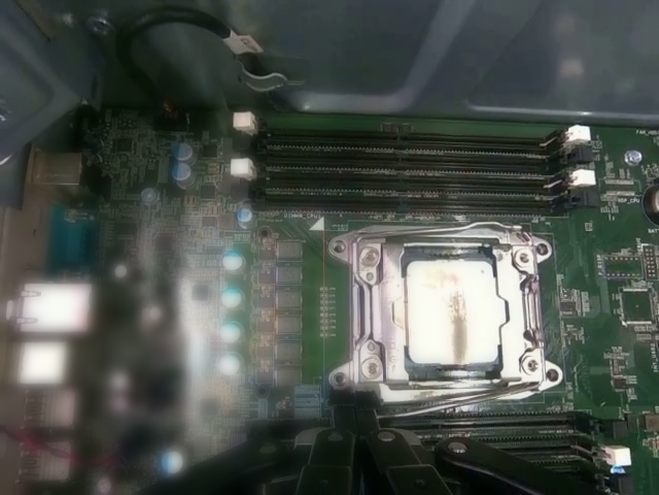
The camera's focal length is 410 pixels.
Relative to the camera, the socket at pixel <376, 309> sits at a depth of 17 cm.
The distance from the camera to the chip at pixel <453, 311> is 17 cm.
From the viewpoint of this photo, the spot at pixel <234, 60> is 16 cm away.
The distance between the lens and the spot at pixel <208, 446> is 16 cm.
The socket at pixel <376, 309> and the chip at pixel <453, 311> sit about 3 cm from each other.
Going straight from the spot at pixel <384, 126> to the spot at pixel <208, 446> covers 16 cm.
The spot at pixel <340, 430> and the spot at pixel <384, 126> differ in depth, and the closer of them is the spot at pixel <340, 430>.
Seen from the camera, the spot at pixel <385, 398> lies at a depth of 17 cm.
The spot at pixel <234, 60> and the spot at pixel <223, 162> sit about 5 cm from each other.
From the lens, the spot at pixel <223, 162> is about 18 cm away.
